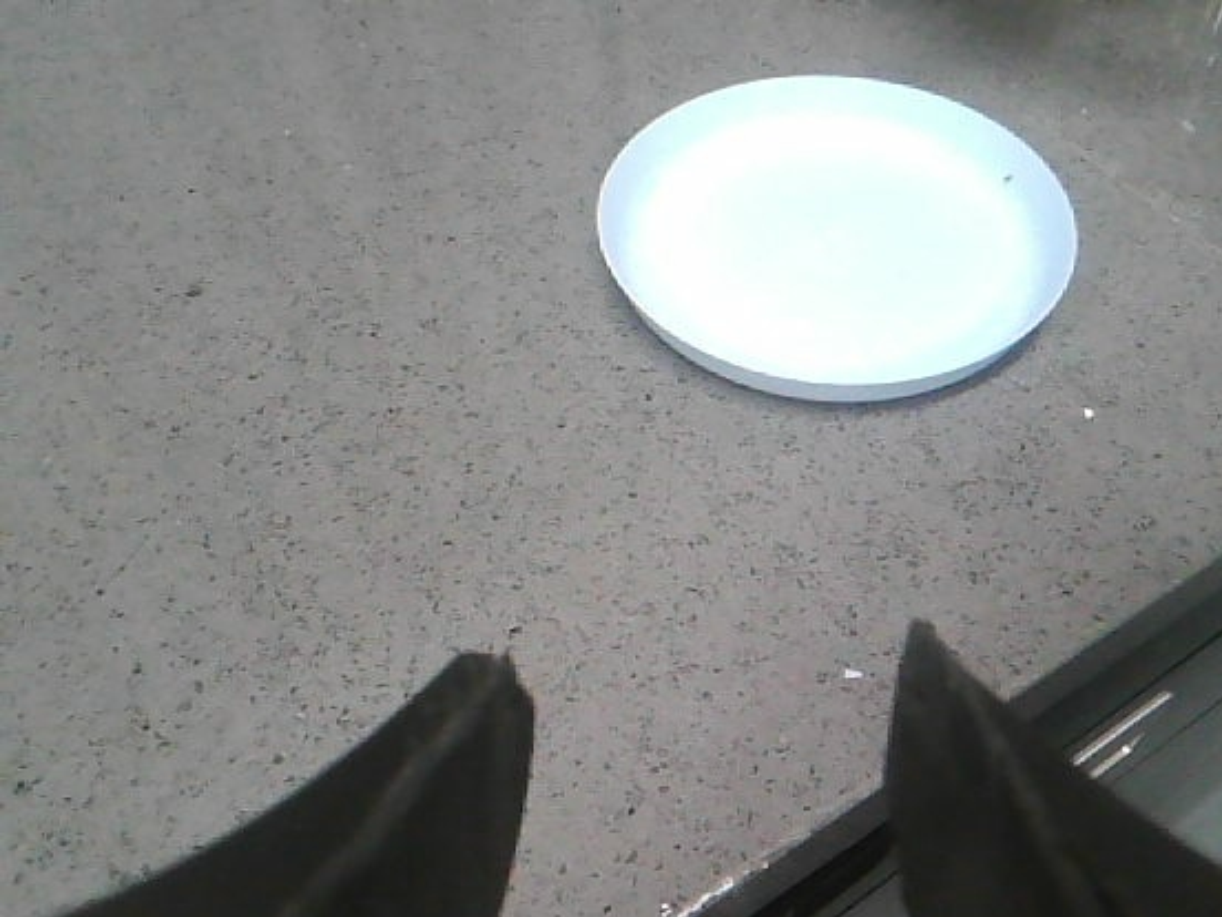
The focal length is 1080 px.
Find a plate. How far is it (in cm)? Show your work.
Location: (824, 238)
Edges: (601, 238), (1074, 238)
Size in pixels = 1074 - 601 = 473 px
True size ~ 18.1 cm
Depth = focal length * true size / size in pixels = 1080 * 18.1 / 473 = 41.3 cm
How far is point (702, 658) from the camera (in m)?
0.325
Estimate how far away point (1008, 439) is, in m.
0.378
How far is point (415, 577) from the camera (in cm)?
34.2
